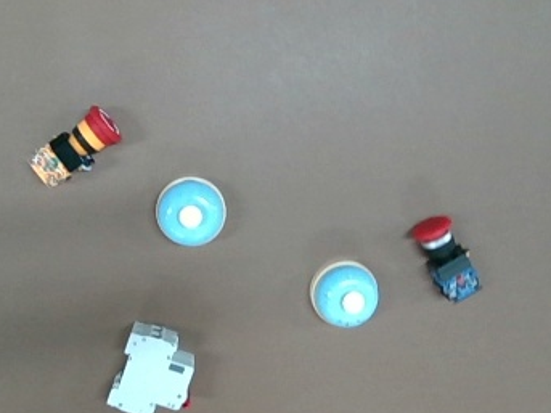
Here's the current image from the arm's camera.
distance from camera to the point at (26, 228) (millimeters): 563
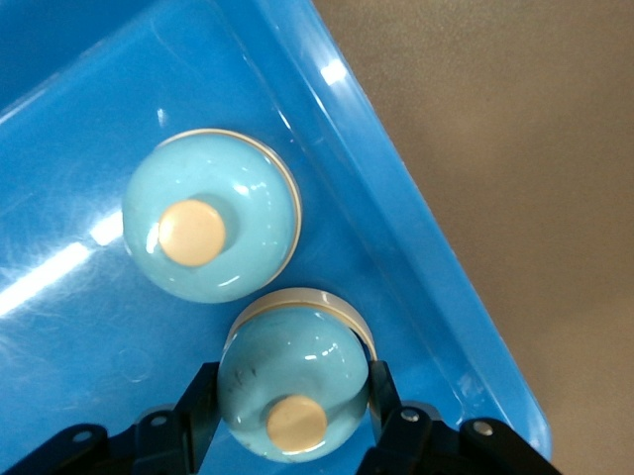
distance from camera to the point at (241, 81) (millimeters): 142
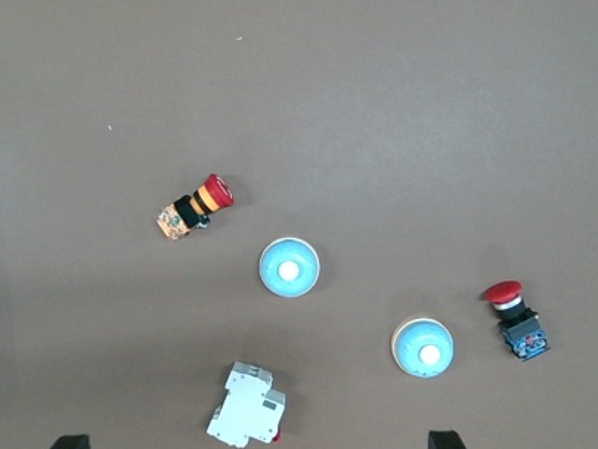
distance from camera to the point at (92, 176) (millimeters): 613
